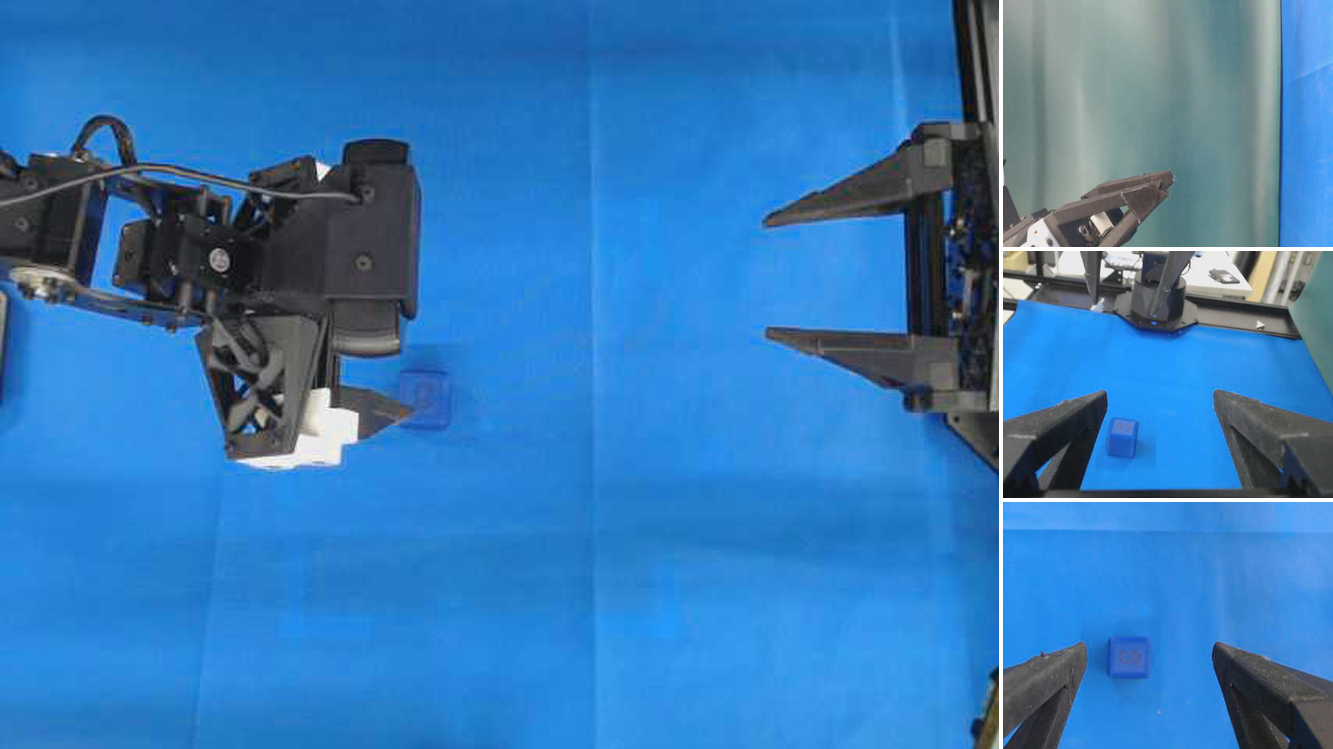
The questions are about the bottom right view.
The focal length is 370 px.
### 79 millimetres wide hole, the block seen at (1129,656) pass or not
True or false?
true

